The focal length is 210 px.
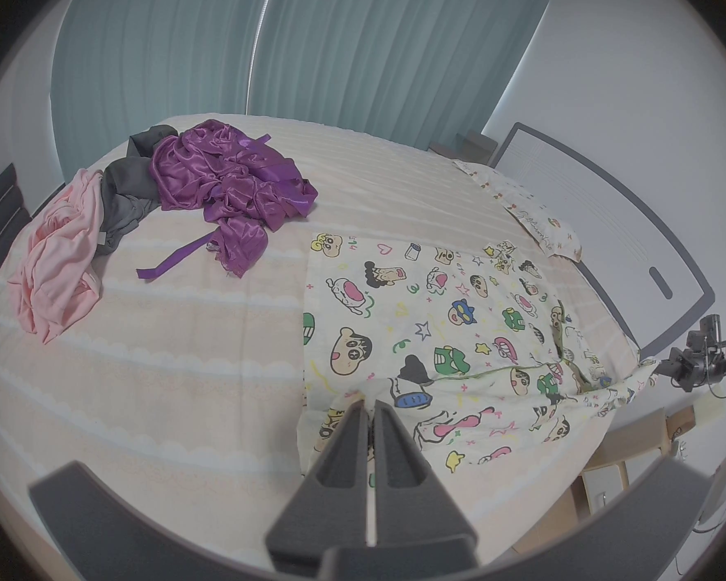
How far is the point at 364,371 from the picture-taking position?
19.2 cm

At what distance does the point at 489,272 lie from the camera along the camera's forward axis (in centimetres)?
37.7

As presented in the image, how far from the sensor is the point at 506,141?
1102 mm

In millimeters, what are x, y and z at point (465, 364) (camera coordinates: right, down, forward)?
(121, 88, 227)

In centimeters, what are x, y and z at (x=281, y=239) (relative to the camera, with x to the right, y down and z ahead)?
(-11.5, -7.2, 28.7)

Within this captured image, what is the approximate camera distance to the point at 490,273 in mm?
376

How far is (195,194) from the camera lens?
0.268 meters

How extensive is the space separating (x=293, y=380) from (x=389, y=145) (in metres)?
1.108

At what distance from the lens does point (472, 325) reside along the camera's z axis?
279 millimetres

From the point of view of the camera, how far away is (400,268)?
302 mm

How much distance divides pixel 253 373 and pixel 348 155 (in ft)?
2.257

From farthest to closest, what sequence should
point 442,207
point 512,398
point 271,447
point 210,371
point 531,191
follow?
point 531,191 > point 442,207 > point 512,398 > point 210,371 > point 271,447

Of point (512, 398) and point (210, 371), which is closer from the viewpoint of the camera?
point (210, 371)

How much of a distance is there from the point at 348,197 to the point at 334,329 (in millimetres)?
308

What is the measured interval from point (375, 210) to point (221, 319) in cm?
33.4

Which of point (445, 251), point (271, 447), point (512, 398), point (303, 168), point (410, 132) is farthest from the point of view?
point (410, 132)

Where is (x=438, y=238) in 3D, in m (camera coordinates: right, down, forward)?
(0.151, -0.105, 0.408)

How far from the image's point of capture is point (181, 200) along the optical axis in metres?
0.264

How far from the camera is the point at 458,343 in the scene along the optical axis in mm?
248

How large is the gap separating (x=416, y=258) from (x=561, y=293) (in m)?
0.493

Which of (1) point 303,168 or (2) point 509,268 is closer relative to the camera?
(2) point 509,268

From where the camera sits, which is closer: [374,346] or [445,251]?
[374,346]

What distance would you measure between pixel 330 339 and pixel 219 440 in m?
0.133
